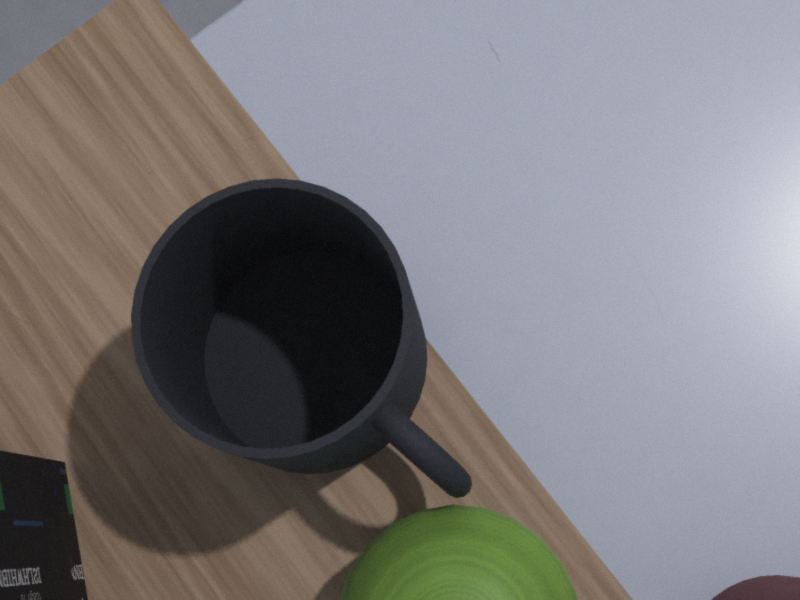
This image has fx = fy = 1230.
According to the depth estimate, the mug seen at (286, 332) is 48.0 cm from the camera.
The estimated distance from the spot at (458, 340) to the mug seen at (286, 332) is 6.7 cm.
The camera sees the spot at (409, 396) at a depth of 43.8 cm.
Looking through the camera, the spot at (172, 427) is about 48.0 cm away.
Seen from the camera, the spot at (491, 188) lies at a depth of 48.9 cm.
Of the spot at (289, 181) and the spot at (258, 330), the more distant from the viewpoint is the spot at (258, 330).
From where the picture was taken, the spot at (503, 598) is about 38.7 cm away.
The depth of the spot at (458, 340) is 47.9 cm.
